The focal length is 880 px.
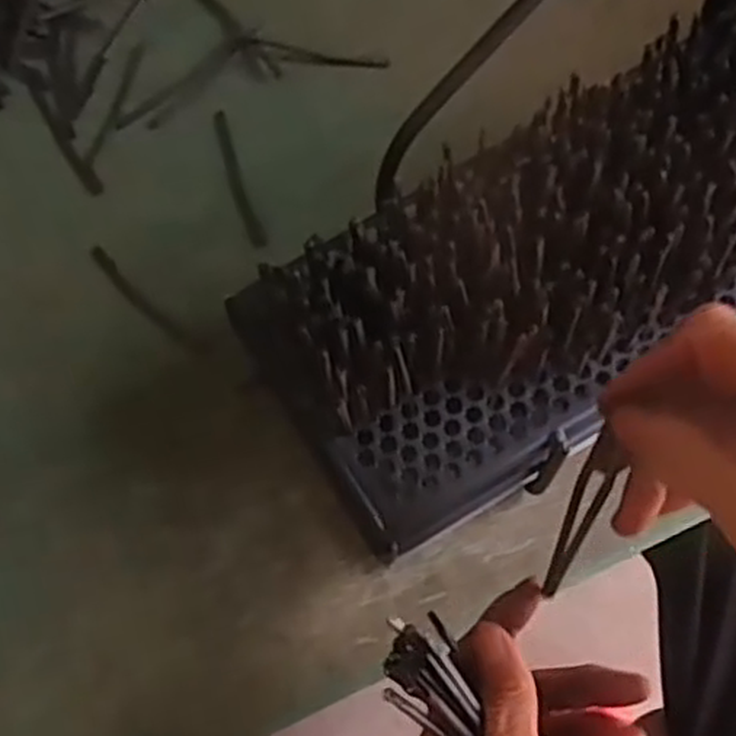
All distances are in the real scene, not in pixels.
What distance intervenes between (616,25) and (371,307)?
31.0 cm

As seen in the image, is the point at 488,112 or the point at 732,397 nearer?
the point at 732,397

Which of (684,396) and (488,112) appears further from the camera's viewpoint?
(488,112)

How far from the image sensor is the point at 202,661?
0.45 meters

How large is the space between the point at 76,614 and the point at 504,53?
421 millimetres

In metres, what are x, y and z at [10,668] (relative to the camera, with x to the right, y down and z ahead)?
(-0.188, 0.159, 0.452)

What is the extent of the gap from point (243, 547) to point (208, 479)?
0.05 metres

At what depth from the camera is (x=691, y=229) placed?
0.40 meters

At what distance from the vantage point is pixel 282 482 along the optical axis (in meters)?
0.48

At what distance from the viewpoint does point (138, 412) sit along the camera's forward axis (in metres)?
0.51

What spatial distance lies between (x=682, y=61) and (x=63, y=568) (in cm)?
40.4

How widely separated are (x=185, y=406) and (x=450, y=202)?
19.6 centimetres

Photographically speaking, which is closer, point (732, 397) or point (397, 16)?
point (732, 397)

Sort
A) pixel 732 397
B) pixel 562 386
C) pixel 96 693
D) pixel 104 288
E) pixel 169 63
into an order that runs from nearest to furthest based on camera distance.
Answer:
1. pixel 732 397
2. pixel 562 386
3. pixel 96 693
4. pixel 104 288
5. pixel 169 63

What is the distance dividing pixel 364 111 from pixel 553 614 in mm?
721

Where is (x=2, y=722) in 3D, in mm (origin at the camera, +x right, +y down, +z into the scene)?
(-189, 184, 442)

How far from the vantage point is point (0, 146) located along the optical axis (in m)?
0.57

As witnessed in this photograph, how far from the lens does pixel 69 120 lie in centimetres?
57.8

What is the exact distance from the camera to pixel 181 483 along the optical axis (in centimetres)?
48.6

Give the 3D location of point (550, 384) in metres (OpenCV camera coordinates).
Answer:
(0.085, 0.009, 0.409)

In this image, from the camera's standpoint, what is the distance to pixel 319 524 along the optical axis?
0.47 meters

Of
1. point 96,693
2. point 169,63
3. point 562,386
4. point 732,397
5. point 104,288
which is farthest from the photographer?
point 169,63

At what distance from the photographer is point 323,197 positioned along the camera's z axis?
54.6 cm
